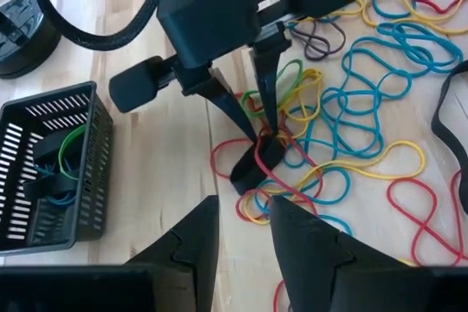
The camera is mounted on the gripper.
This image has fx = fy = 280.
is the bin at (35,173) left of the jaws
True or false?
true
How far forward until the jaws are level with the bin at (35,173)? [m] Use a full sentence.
In the gripper's forward direction, the gap from the tips to the bin at (35,173) measures 0.178 m.
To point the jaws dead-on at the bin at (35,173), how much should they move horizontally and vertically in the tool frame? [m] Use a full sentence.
The sideways and vertical offset from the gripper's axis to the bin at (35,173) is 0.208 m to the left and 0.062 m down.
